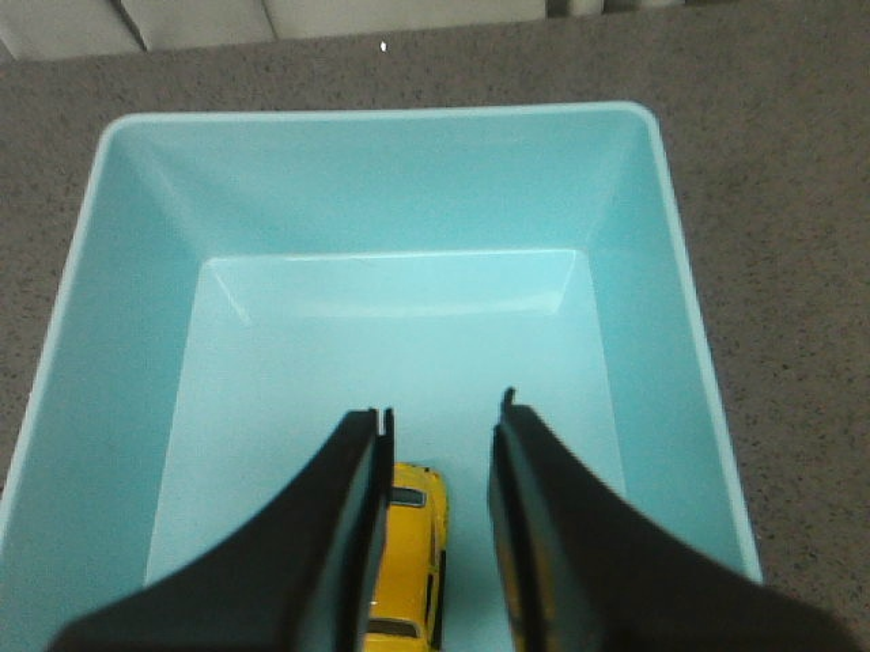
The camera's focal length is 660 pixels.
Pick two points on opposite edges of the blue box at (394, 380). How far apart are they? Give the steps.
Real span: about 23.5 cm
Opposite edges: (33, 390), (713, 373)
Span in the image = sqrt((713 - 33)^2 + (390 - 373)^2) = 680 px
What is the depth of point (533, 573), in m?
0.087
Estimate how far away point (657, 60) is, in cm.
46.5
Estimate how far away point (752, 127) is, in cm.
43.2
